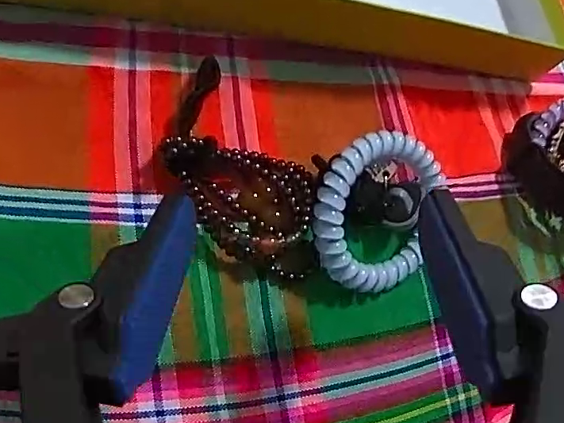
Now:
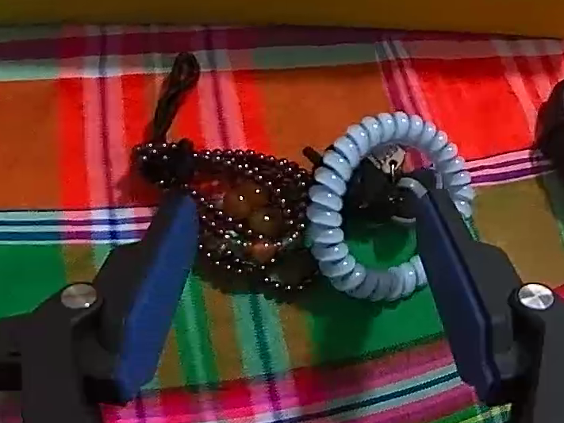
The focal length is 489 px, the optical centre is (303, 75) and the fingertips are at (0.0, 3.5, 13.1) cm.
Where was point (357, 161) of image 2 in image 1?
[360, 170]
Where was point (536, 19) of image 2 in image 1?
[508, 62]
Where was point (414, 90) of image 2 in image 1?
[403, 112]
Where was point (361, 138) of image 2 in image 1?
[365, 150]
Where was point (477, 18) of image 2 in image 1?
[458, 56]
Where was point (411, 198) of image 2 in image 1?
[401, 205]
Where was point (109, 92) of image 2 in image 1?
[138, 84]
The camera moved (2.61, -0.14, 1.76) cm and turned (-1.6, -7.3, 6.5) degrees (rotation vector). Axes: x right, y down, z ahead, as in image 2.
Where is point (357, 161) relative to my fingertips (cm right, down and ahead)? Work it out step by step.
In image 1: (360, 170)
Lens distortion: small
Without the rotation = (360, 170) rotated by (1.6, 7.3, -6.5) degrees = (434, 147)
Shift in x = 434 − 357 = 77 px
Pixels from centre = 434 − 303 = 131 px
Depth = (focal length × move right − pixels from centre × move ahead) ÷ shift = (489 × 2.61 − 131 × 1.76) ÷ 77 = (1276.29 − 230.56) ÷ 77 = 1045.73 ÷ 77 = 13.6 cm
Right of the camera = (x − centre x) × depth ÷ focal length = (357 − 303) × 13.6 ÷ 489 = 1.5 cm
Down from the camera = (y − centre y) × depth ÷ focal length = (161 − 75) × 13.6 ÷ 489 = 2.4 cm
From the fingertips = (right, down, depth) − fingertips = (1.5, 2.4, 13.6) − (0.0, 3.5, 13.1) = (1.5, -1.1, 0.5) cm
Is that point where the fingertips would close? maybe
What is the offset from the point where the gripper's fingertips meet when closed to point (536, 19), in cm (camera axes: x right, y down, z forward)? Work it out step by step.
In image 1: (508, 62)
Lens distortion: too large to triangulate
Estimated depth ≈ 18.6 cm
Right of the camera ≈ 9.7 cm
Down from the camera ≈ -2.3 cm
From the fingertips = (right, down, depth) − fingertips = (9.7, -2.3, 18.6) − (0.0, 3.5, 13.1) = (9.7, -5.8, 5.5) cm
Is that point where the fingertips would close? no
